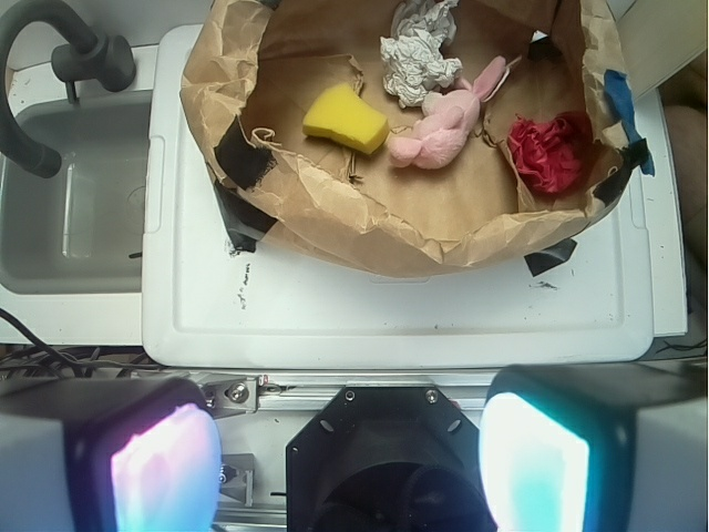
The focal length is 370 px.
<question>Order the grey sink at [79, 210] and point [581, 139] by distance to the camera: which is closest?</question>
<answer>point [581, 139]</answer>
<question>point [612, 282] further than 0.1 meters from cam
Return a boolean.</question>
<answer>true</answer>
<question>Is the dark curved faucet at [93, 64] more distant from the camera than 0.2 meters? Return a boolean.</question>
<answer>true</answer>
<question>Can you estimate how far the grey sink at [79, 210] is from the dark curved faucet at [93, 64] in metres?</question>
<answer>about 0.167 meters</answer>
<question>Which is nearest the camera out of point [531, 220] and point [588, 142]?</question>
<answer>point [531, 220]</answer>
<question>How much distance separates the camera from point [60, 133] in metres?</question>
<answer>about 0.364 meters</answer>
